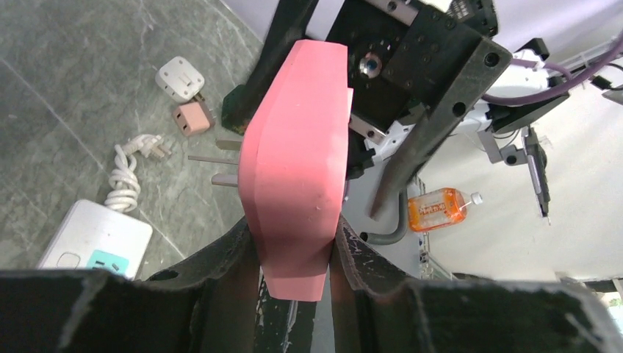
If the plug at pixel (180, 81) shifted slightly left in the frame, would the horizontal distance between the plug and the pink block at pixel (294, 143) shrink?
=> No.
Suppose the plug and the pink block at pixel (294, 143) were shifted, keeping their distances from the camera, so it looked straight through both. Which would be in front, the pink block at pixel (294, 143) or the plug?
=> The pink block.
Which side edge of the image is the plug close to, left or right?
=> Left.
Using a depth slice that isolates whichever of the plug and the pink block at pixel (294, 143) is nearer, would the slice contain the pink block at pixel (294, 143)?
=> Yes.
